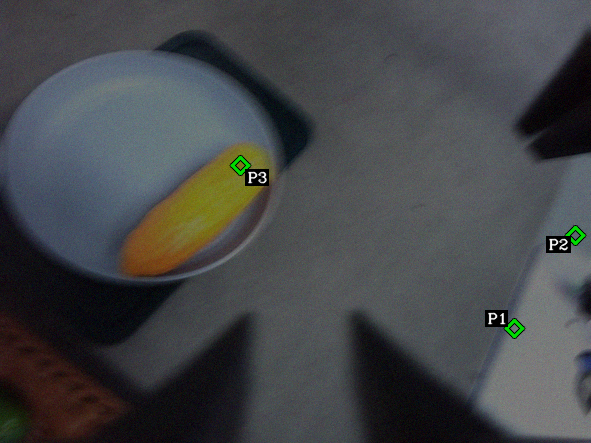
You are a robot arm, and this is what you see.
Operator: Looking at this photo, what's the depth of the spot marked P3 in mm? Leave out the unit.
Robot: 323
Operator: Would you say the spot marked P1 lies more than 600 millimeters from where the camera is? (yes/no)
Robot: No
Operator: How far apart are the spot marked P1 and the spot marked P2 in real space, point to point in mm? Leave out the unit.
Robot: 151
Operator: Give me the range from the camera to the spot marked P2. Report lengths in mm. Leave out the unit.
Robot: 470
